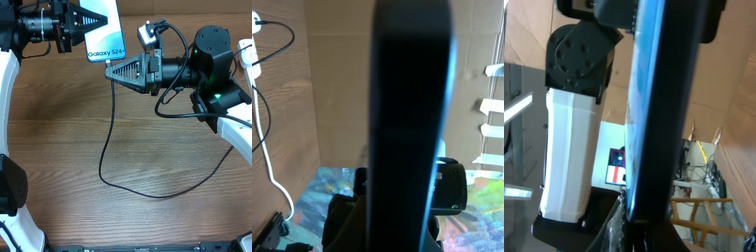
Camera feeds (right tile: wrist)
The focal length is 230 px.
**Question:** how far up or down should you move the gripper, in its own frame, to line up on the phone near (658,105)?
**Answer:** 2.1 inches up.

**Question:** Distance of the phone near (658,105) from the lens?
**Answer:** About 2.2 inches.

